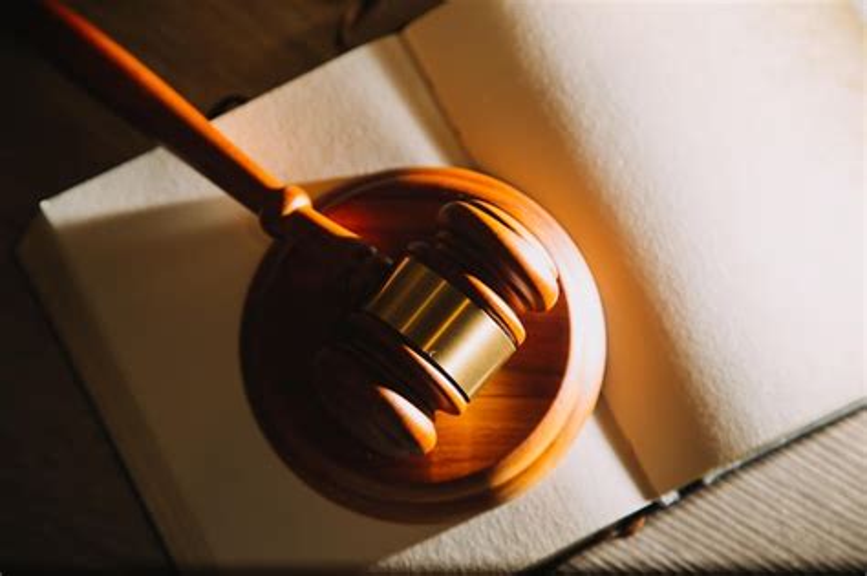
At what distance from the camera does the wooden sound block at (494, 414) appear? Reply in plain English.
Answer:
Relative to the camera, the wooden sound block at (494, 414) sits at a depth of 359 mm.
Please check if the wooden sound block at (494, 414)'s width goes beyond 60 mm. Yes or no?
Answer:
Yes
How far back from the lens is the gavel head at (436, 328)? Reply in plain English.
Answer:
The gavel head at (436, 328) lies at roughly 319 mm from the camera.
